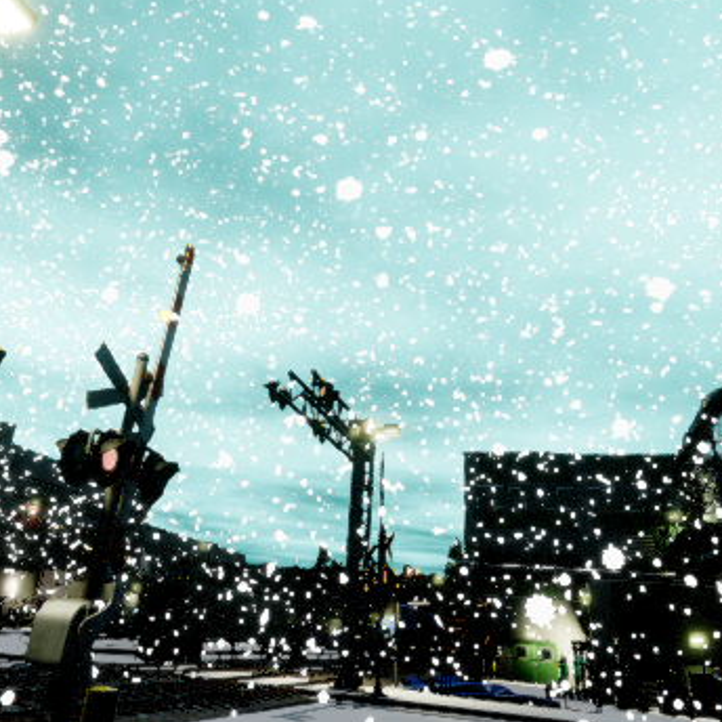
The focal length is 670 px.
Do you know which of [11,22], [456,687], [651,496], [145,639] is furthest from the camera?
[651,496]

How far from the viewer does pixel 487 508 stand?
53.2m

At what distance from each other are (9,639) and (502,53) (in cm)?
5104

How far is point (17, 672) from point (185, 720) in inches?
319

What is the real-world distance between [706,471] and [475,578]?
57.0 feet

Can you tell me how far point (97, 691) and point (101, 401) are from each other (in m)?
5.79

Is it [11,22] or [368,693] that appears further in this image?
[368,693]

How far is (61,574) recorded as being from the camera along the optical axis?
64360 mm

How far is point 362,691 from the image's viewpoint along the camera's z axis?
24752mm

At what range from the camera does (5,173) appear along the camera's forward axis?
19.1ft

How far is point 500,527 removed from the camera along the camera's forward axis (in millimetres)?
52538

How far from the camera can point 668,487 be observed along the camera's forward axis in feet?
166

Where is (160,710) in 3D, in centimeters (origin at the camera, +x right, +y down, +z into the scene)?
(-447, 751, 1601)

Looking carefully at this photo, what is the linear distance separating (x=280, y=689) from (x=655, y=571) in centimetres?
3388

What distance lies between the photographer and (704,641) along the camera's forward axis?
33139 millimetres

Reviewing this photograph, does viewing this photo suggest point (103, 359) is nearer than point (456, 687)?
Yes

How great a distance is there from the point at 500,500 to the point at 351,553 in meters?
29.4

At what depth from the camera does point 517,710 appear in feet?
76.5

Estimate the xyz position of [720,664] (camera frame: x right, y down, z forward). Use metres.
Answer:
(15.81, 12.96, 32.81)

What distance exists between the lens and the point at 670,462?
167ft

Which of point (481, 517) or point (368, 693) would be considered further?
point (481, 517)

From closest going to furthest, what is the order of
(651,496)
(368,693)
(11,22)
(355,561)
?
(11,22) < (368,693) < (355,561) < (651,496)

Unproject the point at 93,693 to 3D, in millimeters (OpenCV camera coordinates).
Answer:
(-1681, 2022, 4491)
